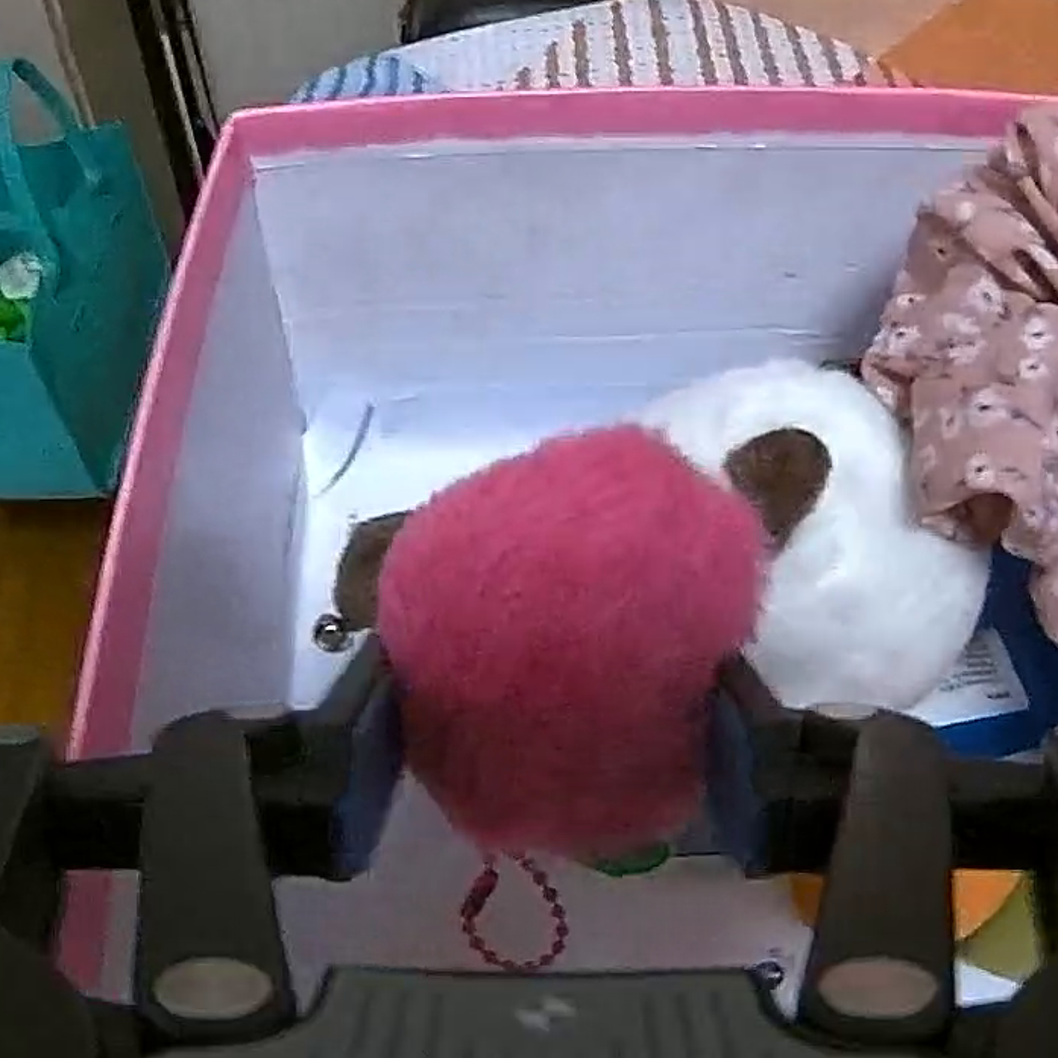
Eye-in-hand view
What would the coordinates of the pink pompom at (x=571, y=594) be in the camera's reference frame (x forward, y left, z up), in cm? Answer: 12.8, -0.4, -2.3
